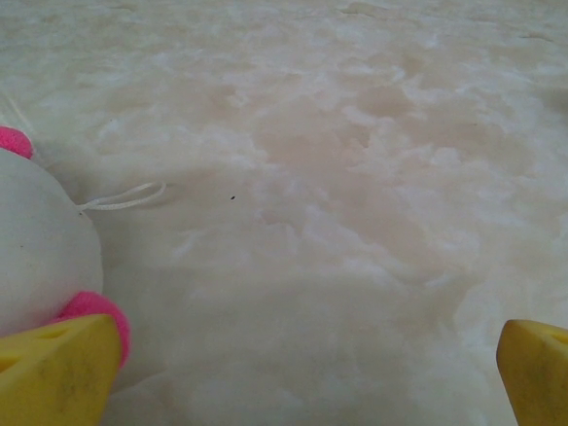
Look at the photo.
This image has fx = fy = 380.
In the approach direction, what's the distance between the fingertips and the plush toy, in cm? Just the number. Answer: 2.6
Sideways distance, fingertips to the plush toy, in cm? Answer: left 7.7
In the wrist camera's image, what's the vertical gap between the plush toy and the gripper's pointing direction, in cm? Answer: up 0.8
